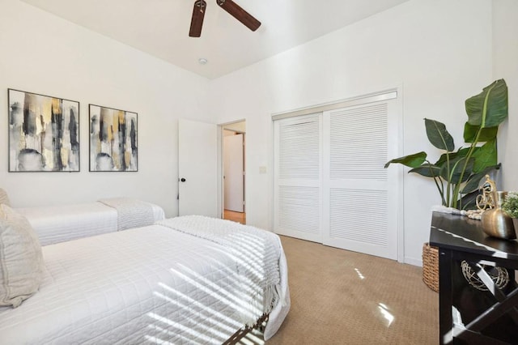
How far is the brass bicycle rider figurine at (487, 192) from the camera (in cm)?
125.8
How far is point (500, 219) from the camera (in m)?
1.023
